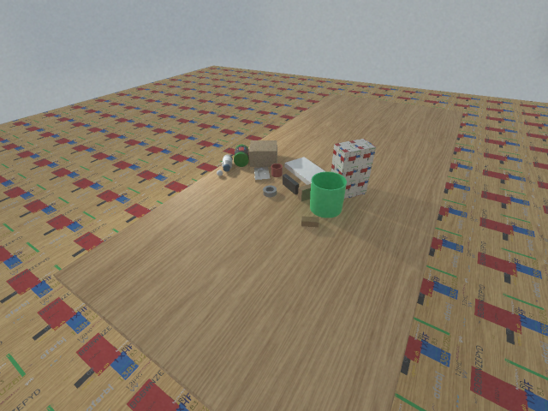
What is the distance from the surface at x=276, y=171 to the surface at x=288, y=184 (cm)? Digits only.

11

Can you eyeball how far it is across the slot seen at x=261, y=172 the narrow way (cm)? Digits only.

3

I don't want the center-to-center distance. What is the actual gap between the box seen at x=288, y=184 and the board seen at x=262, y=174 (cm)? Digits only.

6

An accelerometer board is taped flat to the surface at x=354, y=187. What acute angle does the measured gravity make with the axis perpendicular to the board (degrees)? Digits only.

90

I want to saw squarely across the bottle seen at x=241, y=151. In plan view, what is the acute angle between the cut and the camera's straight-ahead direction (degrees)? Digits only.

87

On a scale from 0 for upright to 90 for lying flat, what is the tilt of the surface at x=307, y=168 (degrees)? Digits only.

90

